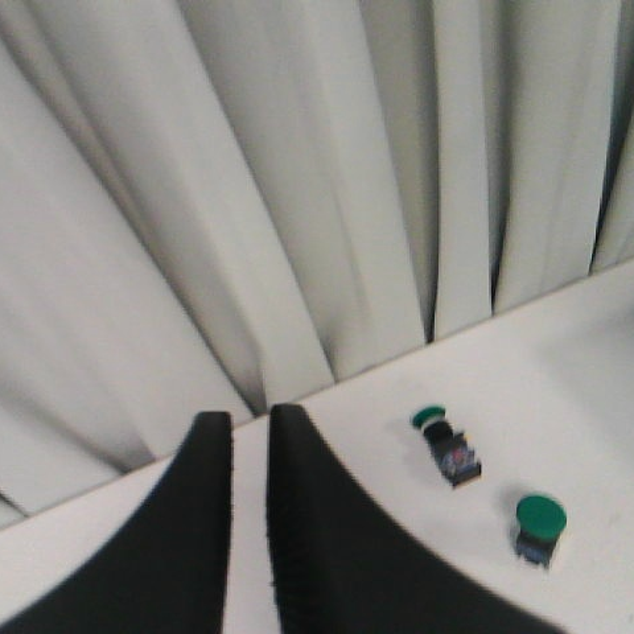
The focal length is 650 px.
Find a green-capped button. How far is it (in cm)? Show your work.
Position in the image: (540, 515)
Edge pixels: (532, 534), (549, 498)
Apparent size = √((549 - 532)² + (534 - 498)²) = 40 px
Physical size ≈ 3.3 cm
Depth = focal length · physical size / apparent size = 650 · 3.3 / 40 = 53.6 cm
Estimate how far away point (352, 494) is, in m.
0.087
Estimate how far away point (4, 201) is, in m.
0.464
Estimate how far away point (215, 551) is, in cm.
7.6
